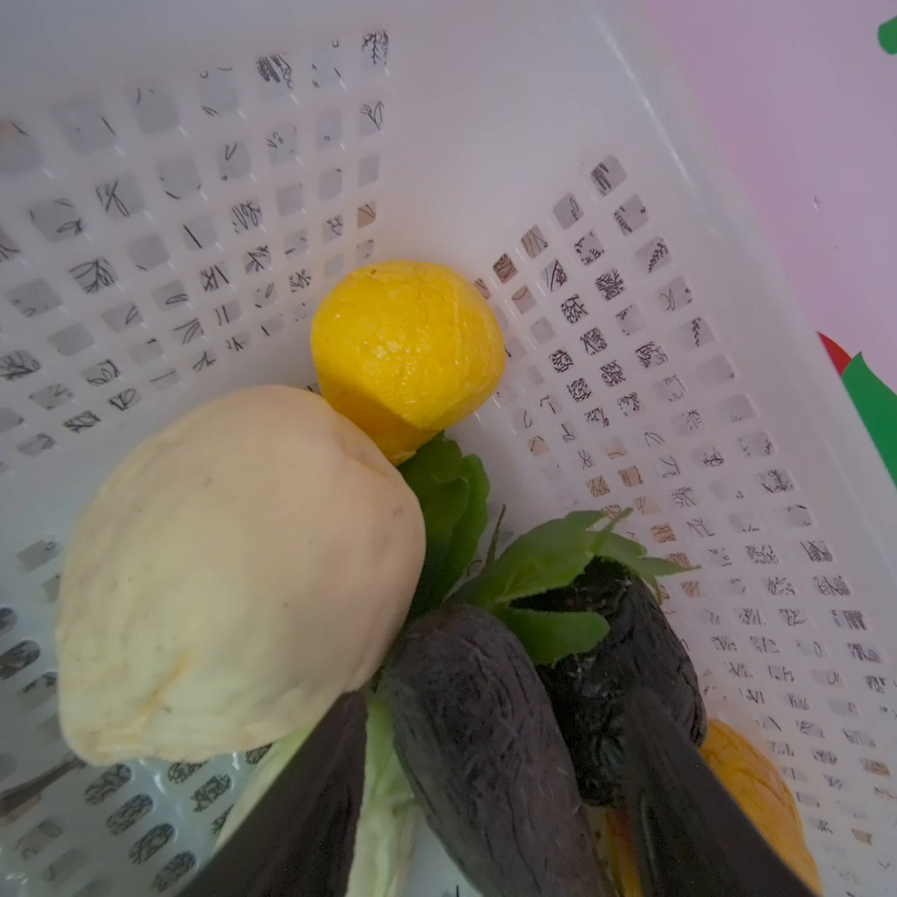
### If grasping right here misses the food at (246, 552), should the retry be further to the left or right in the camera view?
left

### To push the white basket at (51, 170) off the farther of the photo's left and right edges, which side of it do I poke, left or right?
left

